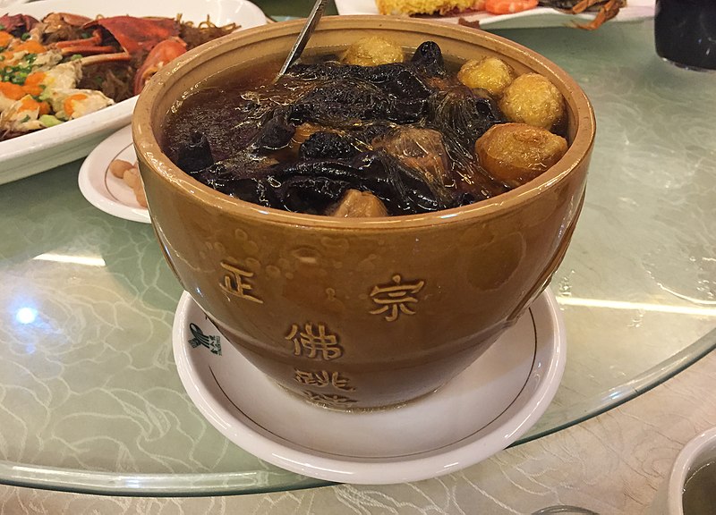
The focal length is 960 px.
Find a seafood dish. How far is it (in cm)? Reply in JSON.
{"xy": [368, 132], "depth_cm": 59.0}
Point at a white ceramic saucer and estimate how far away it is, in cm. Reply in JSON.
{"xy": [379, 432], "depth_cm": 59.5}
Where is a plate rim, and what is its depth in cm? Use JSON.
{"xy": [392, 467], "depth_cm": 54.8}
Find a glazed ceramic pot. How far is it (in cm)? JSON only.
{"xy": [358, 266], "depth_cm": 48.2}
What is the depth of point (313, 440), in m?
0.58
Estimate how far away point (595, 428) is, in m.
0.73
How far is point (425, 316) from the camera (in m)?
0.51
